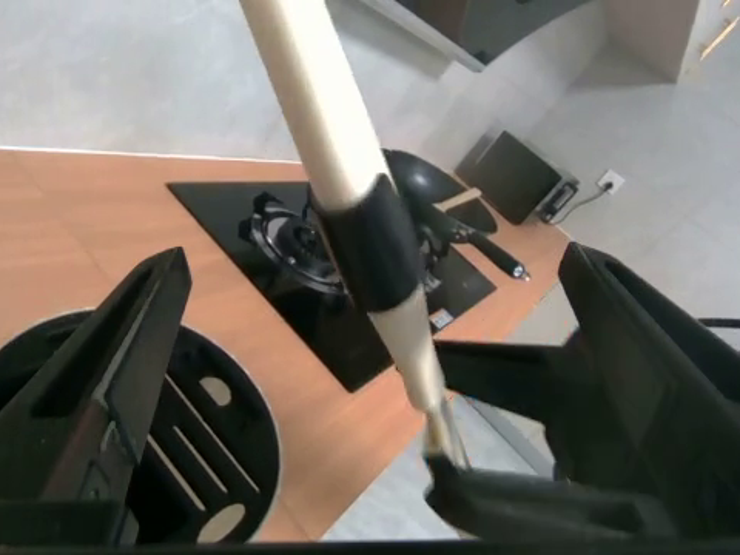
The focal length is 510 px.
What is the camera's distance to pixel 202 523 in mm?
191

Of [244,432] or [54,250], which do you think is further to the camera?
[54,250]

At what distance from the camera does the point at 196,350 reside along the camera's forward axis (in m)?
0.247

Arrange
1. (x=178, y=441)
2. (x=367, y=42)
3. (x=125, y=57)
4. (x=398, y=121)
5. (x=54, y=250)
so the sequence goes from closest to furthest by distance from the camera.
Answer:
(x=178, y=441) → (x=54, y=250) → (x=125, y=57) → (x=367, y=42) → (x=398, y=121)

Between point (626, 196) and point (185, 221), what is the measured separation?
4.807ft

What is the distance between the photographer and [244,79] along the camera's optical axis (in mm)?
801

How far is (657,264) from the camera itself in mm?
1628

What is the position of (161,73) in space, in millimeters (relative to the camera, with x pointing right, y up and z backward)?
(-292, 285, -680)

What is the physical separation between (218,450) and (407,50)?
3.315ft

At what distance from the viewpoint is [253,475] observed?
21.9cm

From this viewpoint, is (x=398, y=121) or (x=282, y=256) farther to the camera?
(x=398, y=121)

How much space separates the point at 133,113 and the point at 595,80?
1511 millimetres

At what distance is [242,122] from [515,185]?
992 millimetres

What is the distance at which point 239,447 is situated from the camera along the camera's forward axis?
225 millimetres

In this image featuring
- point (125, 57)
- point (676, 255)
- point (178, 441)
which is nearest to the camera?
point (178, 441)

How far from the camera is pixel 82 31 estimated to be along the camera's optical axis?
0.554 metres

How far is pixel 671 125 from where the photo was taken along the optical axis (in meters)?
1.582

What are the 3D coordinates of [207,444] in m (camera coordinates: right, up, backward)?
(-0.072, -0.074, -0.216)

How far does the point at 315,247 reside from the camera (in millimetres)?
753

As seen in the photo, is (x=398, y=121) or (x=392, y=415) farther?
(x=398, y=121)

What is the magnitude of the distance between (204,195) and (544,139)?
1374 mm

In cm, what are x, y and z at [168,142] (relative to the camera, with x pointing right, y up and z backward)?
(-31.7, 21.2, -76.9)

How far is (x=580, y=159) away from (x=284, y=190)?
1.199 meters
